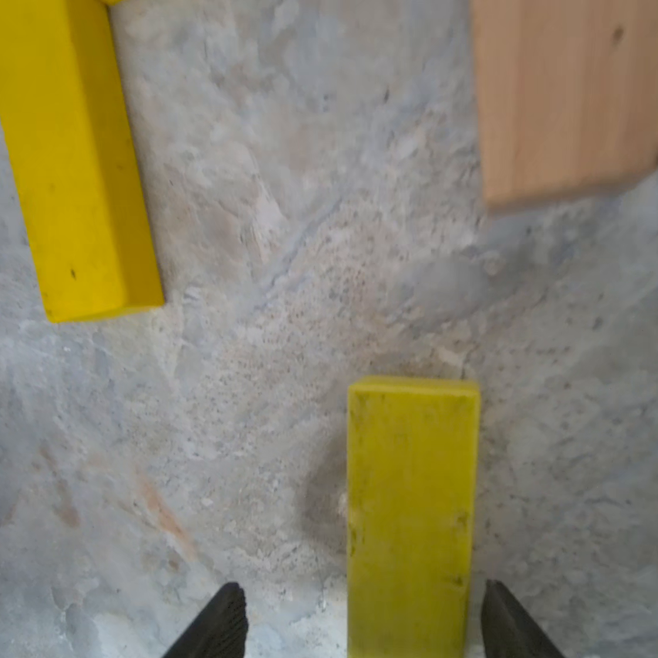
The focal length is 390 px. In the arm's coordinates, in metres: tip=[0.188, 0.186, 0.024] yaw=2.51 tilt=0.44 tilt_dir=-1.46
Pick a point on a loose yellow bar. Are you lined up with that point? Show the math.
Loose yellow bar: at (412, 519)
Where the gripper would land: (360, 599)
Error right in the picture ≈ 0.012 m
Error up in the picture ≈ 0.021 m
Picture right, in the arm's axes = (cos(yaw), sin(yaw)) = (cos(2.51), sin(2.51)) = (-0.807, 0.590)
Picture up, in the arm's axes = (-sin(yaw), cos(yaw)) = (-0.590, -0.807)
Move = error right × picture right + error up × picture up = 0.012 × (-0.807, 0.590) + 0.021 × (-0.590, -0.807) = (-0.022, -0.010) m
Target = tip + move = (0.188, 0.186) + (-0.022, -0.010) = (0.166, 0.176) m
Distance to move = √((-0.022)² + (-0.010)²) = 0.024 m
Lined up (within 0.02 m)? 0.024 ≥ 0.02, so no
